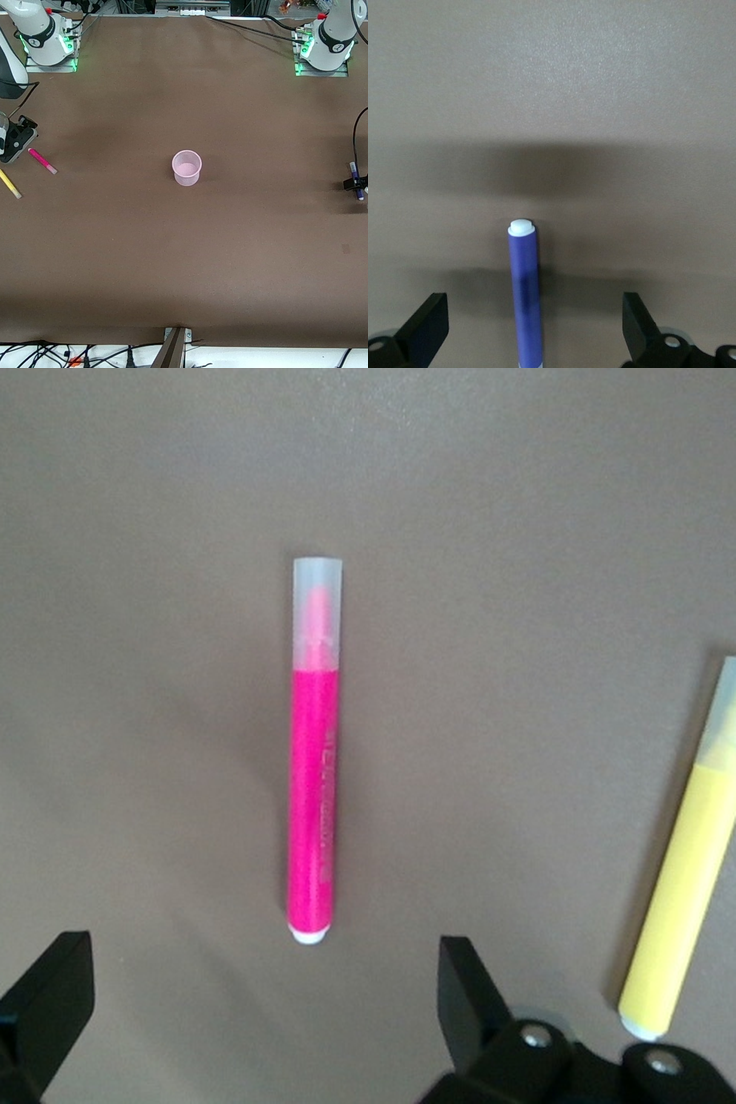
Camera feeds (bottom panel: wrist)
Estimate how much forward motion is left before the fingertips draw even with the yellow pen seen at (x=698, y=876). (in meters) 0.026 metres
What's the sideways correction so the jaws line up with the yellow pen seen at (x=698, y=876)? (in meters) Right: 0.136 metres
For the tool to point directly at the yellow pen seen at (x=698, y=876), does it move up or down in the camera picture? Up
